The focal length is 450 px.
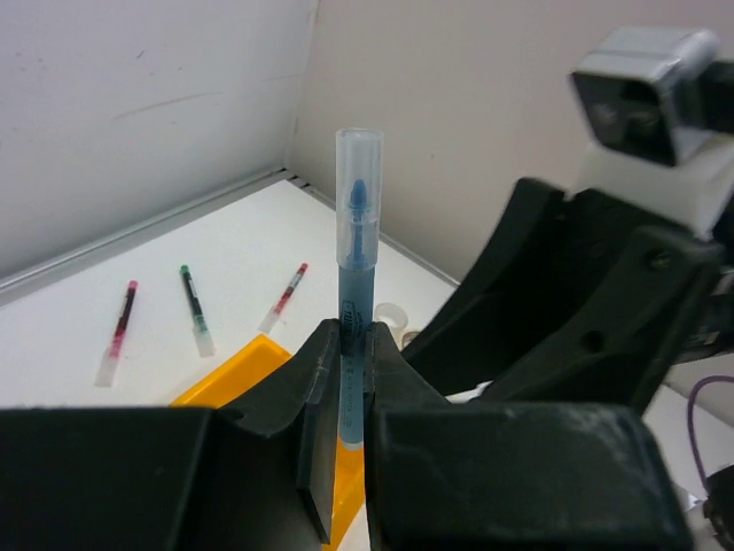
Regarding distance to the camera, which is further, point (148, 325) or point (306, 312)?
point (306, 312)

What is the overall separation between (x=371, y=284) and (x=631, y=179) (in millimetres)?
117

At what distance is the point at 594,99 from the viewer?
16.6 centimetres

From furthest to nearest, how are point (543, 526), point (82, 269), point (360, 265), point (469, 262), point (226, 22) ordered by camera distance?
point (469, 262), point (226, 22), point (82, 269), point (360, 265), point (543, 526)

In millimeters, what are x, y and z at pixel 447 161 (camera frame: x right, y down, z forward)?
(131, -202, 755)

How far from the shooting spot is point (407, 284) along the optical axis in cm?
71.4

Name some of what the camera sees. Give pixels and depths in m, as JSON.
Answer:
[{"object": "blue pen", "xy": [358, 230], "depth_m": 0.122}]

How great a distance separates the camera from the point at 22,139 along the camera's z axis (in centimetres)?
46.1

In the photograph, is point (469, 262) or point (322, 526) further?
point (469, 262)

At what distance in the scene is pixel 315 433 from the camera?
3.11 inches

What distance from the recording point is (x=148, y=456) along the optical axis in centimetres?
3.2

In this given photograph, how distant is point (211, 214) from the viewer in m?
0.683

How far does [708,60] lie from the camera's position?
5.45 inches

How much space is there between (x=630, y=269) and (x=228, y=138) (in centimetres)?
70.3

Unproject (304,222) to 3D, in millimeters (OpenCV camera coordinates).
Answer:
(-109, -98, 746)

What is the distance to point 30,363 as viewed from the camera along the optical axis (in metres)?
0.428

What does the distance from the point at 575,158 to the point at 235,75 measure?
1.715ft

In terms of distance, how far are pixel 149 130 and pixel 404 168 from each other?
410 millimetres
